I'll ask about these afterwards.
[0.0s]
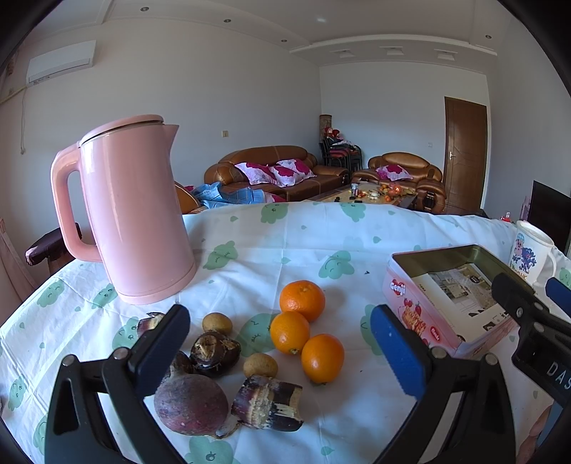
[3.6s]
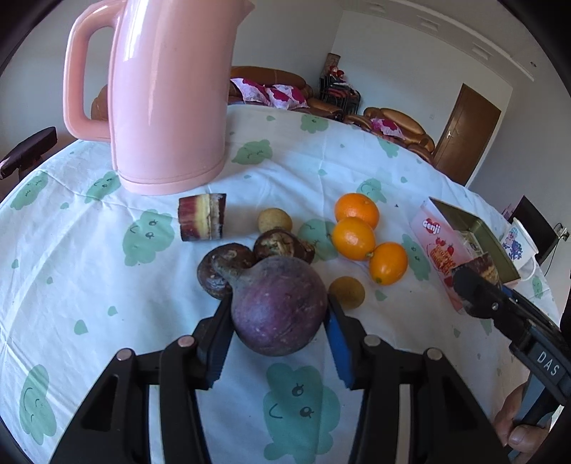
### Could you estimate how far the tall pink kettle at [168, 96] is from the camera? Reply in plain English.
Looking through the camera, the tall pink kettle at [168, 96] is about 0.5 feet away.

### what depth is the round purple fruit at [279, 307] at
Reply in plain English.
In camera coordinates, the round purple fruit at [279, 307] has a depth of 0.3 feet.

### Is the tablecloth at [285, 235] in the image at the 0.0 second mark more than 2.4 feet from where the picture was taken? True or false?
False

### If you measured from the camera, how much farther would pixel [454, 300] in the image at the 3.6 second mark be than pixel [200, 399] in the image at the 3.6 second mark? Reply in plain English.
Pixel [454, 300] in the image at the 3.6 second mark is farther from the camera than pixel [200, 399] in the image at the 3.6 second mark by 0.3 feet.

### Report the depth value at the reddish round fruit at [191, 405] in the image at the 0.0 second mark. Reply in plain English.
Looking through the camera, the reddish round fruit at [191, 405] in the image at the 0.0 second mark is about 0.3 feet away.

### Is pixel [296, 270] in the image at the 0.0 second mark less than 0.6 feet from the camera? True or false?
False

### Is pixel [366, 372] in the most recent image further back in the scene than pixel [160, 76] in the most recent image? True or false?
False

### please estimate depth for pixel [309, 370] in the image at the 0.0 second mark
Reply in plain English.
The distance from the camera to pixel [309, 370] in the image at the 0.0 second mark is 0.5 feet.

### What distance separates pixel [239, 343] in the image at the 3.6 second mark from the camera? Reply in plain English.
From the lens, pixel [239, 343] in the image at the 3.6 second mark is about 0.4 feet away.

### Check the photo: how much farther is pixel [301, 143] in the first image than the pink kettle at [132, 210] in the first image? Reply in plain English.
From the camera, pixel [301, 143] in the first image is more distant than the pink kettle at [132, 210] in the first image by 11.6 feet.

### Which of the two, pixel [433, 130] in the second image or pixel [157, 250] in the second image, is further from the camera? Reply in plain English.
Of pixel [433, 130] in the second image and pixel [157, 250] in the second image, the camera is farther from pixel [433, 130] in the second image.

